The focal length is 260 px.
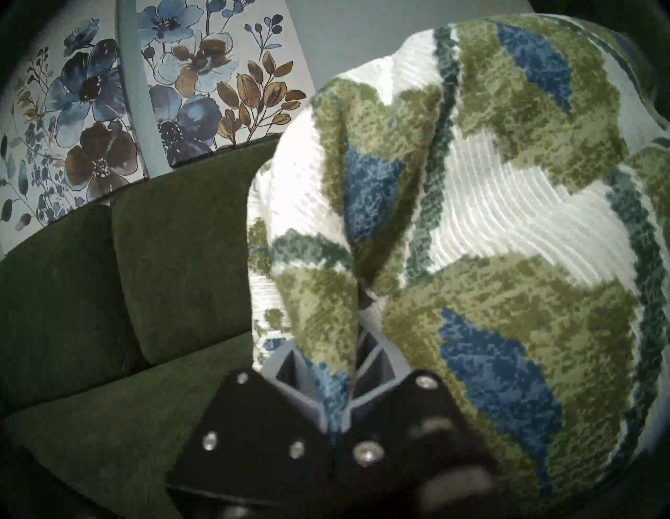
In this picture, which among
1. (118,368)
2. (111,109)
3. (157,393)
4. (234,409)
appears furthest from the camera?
(111,109)

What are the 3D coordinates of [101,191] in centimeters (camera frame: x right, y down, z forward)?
(-84.6, -24.5, 79.3)

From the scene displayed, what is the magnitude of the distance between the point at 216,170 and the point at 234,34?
70.5cm

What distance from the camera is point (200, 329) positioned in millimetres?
509

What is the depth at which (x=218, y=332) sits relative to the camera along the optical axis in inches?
20.23

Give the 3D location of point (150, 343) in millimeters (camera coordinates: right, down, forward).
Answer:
(-396, 185, 503)

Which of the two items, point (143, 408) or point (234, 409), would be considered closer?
point (234, 409)

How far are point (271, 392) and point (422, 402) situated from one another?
1.73 inches

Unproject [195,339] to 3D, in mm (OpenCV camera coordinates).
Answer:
(-288, 170, 508)

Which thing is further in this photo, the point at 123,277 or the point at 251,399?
the point at 123,277

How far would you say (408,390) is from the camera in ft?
0.23

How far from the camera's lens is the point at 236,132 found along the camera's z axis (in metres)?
0.90

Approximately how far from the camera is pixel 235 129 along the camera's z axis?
0.89 metres

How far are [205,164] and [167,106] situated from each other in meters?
0.48

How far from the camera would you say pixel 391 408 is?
66mm

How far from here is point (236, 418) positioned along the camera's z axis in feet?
0.21

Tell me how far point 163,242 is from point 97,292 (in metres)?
0.19

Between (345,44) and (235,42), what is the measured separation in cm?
46.1

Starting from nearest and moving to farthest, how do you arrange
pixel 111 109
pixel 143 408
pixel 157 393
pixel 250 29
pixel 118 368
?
pixel 143 408 < pixel 157 393 < pixel 118 368 < pixel 111 109 < pixel 250 29

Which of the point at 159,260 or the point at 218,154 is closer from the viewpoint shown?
the point at 159,260

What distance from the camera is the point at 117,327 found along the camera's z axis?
0.49 metres

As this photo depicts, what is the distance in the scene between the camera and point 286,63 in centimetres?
90.6

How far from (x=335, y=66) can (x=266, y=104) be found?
1.153ft
